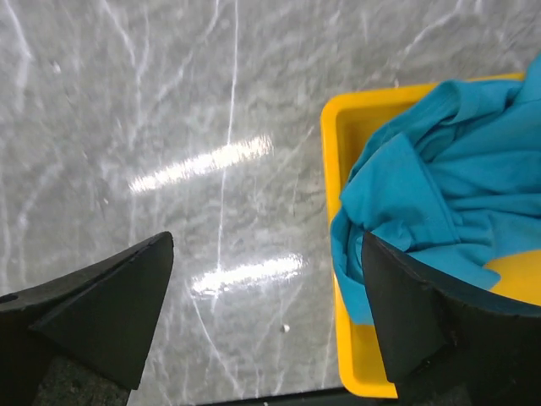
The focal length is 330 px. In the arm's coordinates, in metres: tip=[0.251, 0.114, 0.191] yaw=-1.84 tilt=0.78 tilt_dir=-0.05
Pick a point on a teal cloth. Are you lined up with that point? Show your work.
Teal cloth: pixel (444, 182)
Spot straight below the gripper: (313, 199)
Gap right in the picture: about 0.110 m
Gap up in the picture: about 0.020 m
Picture right, in the arm's axes = (cos(yaw), sin(yaw)) = (cos(-1.84), sin(-1.84)) = (-0.266, -0.964)
Picture up, in the arm's axes = (-sin(yaw), cos(yaw)) = (0.964, -0.266)
Move = gap right * picture right + gap up * picture up = 0.110 * (-0.266, -0.964) + 0.020 * (0.964, -0.266) = (-0.010, -0.111) m
New position = tip + move = (0.251, 0.114) + (-0.010, -0.111) = (0.241, 0.003) m
Length of the move = sqrt((-0.010)^2 + (-0.111)^2) = 0.111 m
Lined up (within 0.02 m)? 0.111 >= 0.02, so no
